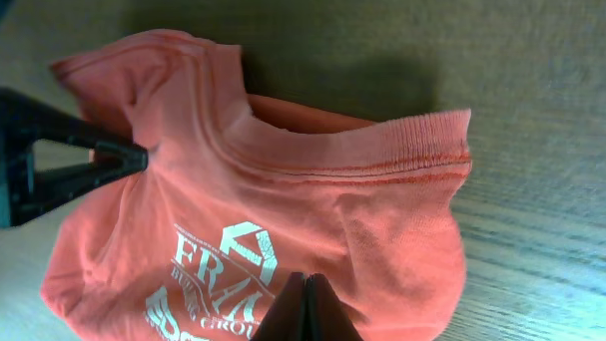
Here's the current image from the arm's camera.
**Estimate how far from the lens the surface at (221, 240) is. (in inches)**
7.7 in

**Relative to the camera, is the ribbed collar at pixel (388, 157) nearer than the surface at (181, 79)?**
yes

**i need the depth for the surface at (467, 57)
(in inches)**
5.5 in

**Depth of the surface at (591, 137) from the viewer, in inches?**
4.9 in

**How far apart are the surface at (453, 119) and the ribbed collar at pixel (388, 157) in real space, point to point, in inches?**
1.2 in

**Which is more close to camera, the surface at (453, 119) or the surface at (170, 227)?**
the surface at (453, 119)

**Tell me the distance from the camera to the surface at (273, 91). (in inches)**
7.2 in

